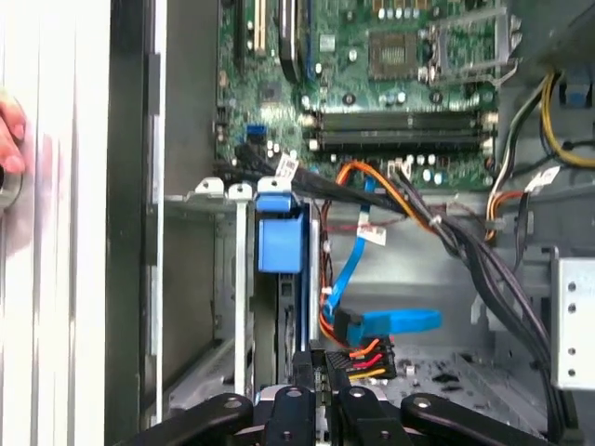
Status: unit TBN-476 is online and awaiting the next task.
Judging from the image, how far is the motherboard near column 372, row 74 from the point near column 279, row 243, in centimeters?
21.0cm
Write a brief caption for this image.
Robot gripper working inside an open computer
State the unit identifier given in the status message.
The unit identifier is TBN-476.
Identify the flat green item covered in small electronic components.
A computer motherboard
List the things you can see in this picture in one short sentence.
An open computer case with a circuit board, bundled cables, a black gripper and part of a person's hand are visible.
